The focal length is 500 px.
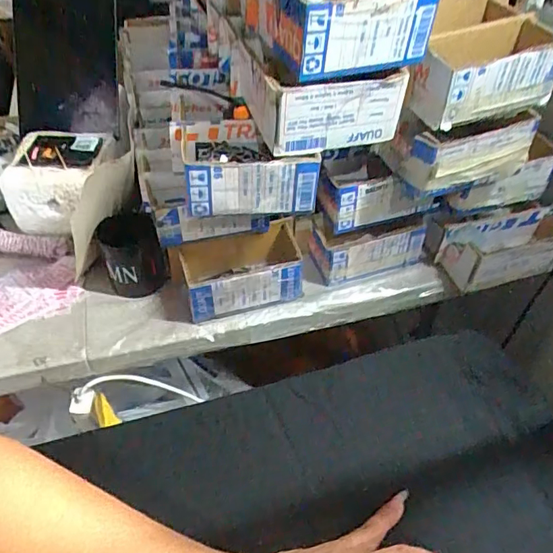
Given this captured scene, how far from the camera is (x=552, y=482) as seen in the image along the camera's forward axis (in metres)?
0.416

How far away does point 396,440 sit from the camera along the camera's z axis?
427mm

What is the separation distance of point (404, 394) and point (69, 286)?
51.1 cm

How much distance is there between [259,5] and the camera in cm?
52.7

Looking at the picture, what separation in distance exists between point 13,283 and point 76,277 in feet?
0.321

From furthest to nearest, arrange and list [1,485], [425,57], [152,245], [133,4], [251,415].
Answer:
[133,4], [152,245], [425,57], [251,415], [1,485]

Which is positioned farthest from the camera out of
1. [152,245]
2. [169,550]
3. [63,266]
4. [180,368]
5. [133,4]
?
[133,4]

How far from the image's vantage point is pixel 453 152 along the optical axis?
57.7 cm

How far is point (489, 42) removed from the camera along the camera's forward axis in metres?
0.593

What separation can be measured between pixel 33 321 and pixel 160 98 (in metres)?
0.380

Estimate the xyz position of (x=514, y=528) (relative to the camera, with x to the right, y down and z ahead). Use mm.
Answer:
(184, 195, 387)

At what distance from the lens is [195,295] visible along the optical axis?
0.652m

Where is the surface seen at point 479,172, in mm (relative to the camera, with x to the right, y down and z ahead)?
(251, -128, 619)

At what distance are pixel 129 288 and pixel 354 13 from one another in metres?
0.461

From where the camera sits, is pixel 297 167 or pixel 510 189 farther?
pixel 510 189

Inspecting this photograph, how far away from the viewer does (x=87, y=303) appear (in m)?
0.717

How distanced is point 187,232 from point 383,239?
0.269 m

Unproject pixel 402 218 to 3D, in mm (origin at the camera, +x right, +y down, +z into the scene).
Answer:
(180, -82, 714)

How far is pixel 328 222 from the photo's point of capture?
2.319ft

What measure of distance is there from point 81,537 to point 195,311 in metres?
0.394

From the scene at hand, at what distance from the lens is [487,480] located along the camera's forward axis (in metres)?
0.409

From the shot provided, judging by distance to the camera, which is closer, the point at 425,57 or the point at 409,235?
the point at 425,57

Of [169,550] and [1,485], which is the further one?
[169,550]
